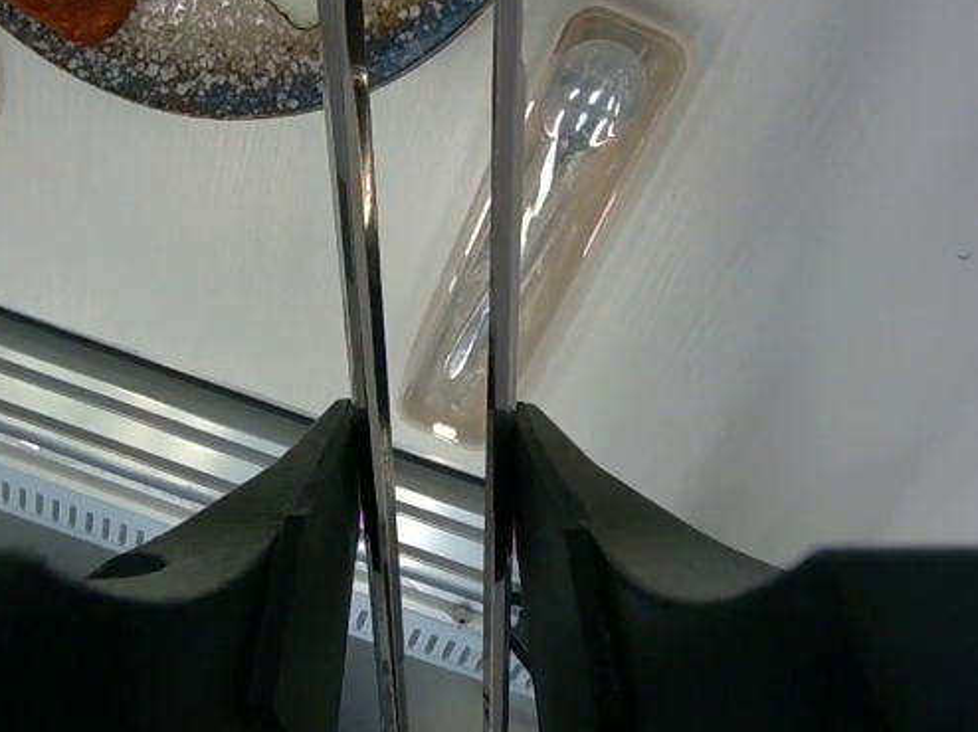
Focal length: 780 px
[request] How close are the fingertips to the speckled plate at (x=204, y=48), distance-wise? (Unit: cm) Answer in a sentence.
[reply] The speckled plate lies roughly 22 centimeters from the fingertips.
